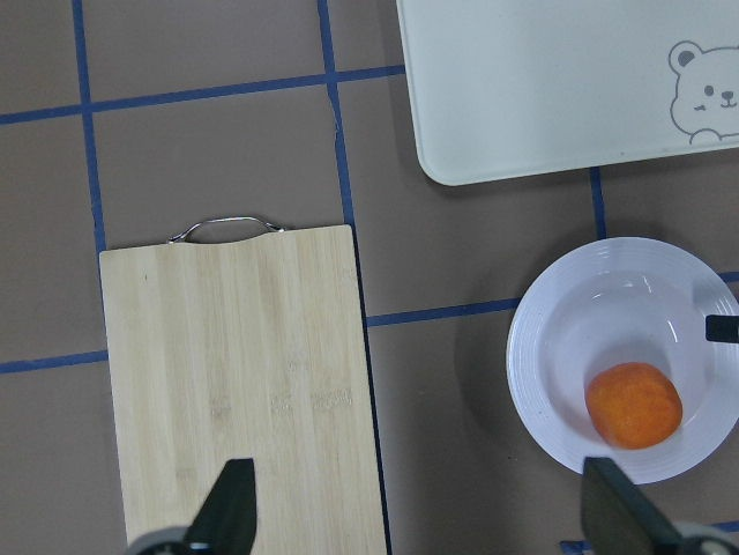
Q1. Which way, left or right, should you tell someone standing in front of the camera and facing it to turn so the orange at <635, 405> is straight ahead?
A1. left

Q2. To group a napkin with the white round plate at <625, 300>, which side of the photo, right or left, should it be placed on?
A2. right

